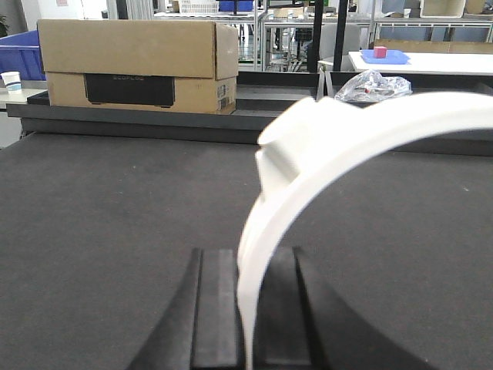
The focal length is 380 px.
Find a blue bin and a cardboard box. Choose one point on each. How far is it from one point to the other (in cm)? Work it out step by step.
Blue bin: pixel (19, 49), depth ≈ 155.2 cm
Cardboard box: pixel (166, 65), depth ≈ 93.8 cm
Offset in the image plane ≈ 76.1 cm
Depth offset = 155.2 - 93.8 = 61.4 cm
Straight-line distance = sqrt(offset in the image plane^2 + depth offset^2) = sqrt(76.1^2 + 61.4^2) = 97.8 cm
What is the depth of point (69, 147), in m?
0.97
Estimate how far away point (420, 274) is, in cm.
53.6
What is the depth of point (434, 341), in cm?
43.7
